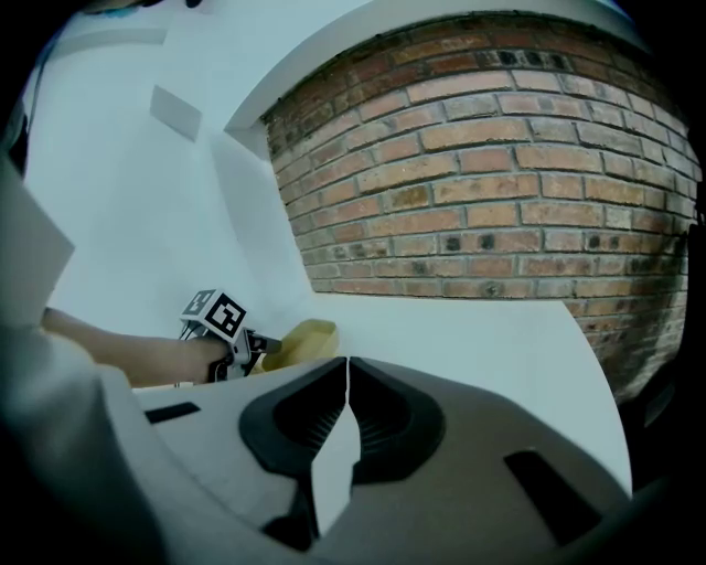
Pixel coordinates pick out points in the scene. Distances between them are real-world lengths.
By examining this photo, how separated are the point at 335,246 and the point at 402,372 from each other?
0.463 meters

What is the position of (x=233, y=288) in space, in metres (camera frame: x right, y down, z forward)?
(-0.357, 0.023, 0.441)

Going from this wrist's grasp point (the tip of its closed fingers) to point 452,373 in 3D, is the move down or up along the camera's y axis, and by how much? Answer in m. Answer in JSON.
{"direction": "down", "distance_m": 0.098}

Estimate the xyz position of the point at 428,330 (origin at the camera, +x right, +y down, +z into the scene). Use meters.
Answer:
(0.165, 0.107, 0.332)

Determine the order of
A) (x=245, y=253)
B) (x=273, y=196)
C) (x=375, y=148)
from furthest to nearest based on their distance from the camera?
(x=273, y=196)
(x=245, y=253)
(x=375, y=148)

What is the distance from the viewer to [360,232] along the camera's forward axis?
1.474 feet

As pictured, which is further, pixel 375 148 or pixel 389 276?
pixel 389 276

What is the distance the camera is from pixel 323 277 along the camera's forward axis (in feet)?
1.967

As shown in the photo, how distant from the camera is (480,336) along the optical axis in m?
0.272

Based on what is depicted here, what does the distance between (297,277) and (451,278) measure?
510 millimetres

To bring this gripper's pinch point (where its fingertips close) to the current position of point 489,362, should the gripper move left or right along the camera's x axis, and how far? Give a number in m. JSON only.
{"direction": "right", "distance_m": 0.239}

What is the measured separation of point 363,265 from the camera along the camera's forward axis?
1.614 feet

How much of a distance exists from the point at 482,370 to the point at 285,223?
67.0cm

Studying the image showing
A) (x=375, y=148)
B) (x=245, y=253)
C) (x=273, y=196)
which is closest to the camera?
(x=375, y=148)

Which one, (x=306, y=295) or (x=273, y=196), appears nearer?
(x=273, y=196)

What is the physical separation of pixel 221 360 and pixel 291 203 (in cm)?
50.5

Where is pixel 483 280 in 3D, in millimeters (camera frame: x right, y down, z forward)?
(318, 0, 341)

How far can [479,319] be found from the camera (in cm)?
30.9

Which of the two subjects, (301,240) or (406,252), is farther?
(301,240)

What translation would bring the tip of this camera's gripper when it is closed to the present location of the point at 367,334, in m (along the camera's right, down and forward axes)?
(0.044, 0.071, 0.266)

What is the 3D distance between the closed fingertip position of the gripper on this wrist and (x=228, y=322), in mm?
200

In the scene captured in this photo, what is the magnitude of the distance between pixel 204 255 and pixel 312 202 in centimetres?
35.6

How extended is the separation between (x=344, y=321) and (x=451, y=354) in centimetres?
27.1

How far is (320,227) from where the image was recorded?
0.508 metres

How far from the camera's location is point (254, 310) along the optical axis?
19.15 inches

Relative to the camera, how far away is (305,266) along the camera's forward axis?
0.623 meters

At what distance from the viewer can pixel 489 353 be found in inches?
9.12
